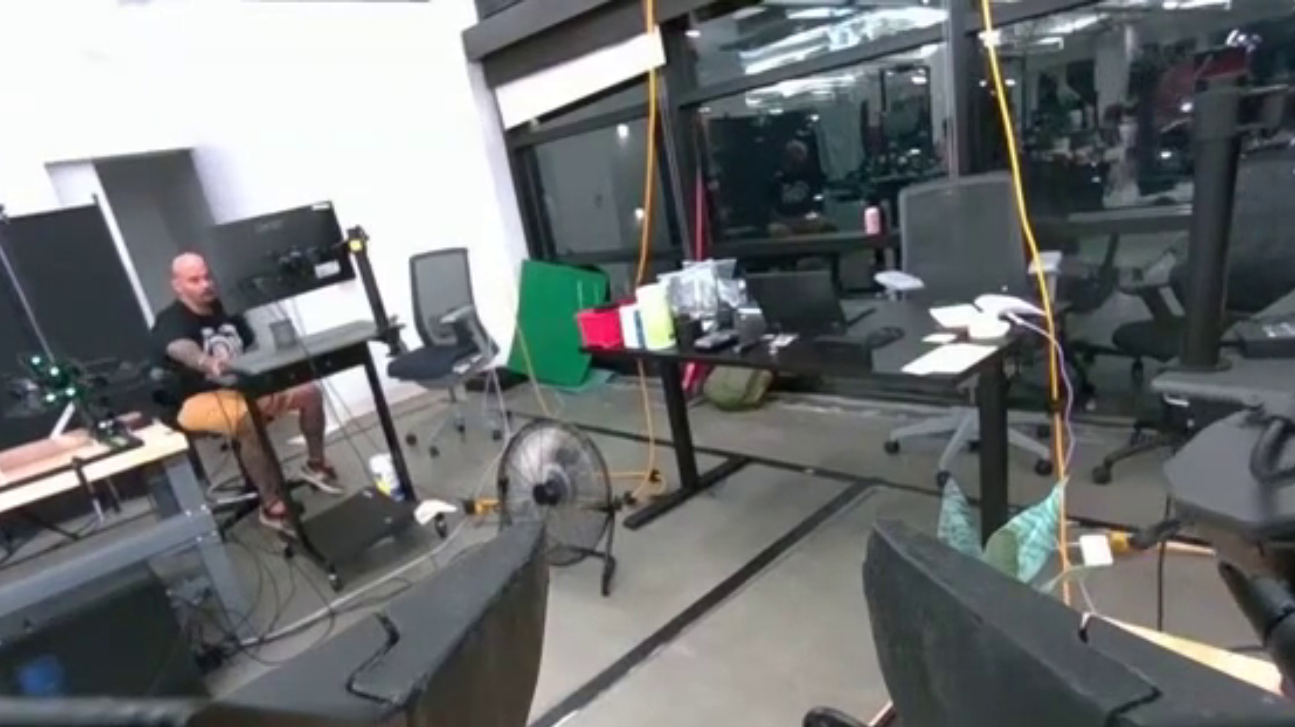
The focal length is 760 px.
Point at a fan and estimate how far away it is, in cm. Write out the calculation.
Pixel: (552, 468)
Edge pixels: (555, 564), (561, 424)
Span in pixels = sqrt((561 - 555)^2 + (564 - 424)^2) = 140 px
Physical span ≈ 56.6 cm
Depth = focal length * physical span / span in pixels = 760 * 56.6 / 140 = 307.3 cm
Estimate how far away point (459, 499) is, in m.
3.790
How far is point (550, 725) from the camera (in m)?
2.202
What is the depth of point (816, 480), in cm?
350.2
